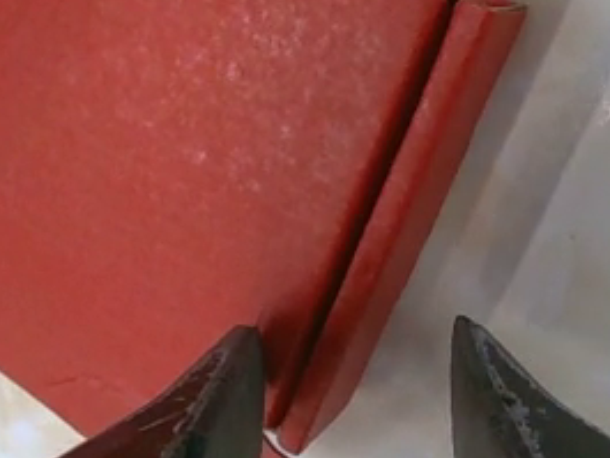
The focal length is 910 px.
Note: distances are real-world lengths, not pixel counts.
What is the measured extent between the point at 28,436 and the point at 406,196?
13.3cm

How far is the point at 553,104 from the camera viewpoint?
144 millimetres

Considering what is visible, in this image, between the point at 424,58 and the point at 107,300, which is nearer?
the point at 424,58

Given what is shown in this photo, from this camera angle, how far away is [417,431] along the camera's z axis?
0.555ft

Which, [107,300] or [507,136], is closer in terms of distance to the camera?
[507,136]

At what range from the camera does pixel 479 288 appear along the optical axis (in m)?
0.157

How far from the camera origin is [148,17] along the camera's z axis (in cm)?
15.2

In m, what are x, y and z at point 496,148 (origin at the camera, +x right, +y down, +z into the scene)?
(0.032, -0.014, 0.150)

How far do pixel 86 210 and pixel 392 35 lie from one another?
0.227 ft

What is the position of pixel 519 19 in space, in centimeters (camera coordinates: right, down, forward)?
(3.4, -3.3, 14.0)

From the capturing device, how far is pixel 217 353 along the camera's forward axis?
0.129 meters

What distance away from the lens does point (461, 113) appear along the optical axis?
137mm

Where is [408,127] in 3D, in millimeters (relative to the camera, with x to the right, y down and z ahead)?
(16, -15, 135)

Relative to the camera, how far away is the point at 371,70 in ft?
0.439

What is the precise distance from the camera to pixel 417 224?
5.84 inches

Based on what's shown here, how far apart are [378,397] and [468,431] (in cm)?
4.9

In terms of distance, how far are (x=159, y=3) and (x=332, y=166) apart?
0.133 ft

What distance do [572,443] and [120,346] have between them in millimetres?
100

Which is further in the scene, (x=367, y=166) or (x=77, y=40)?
(x=77, y=40)

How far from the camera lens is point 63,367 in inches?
7.11

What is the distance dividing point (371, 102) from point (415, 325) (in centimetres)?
4.8
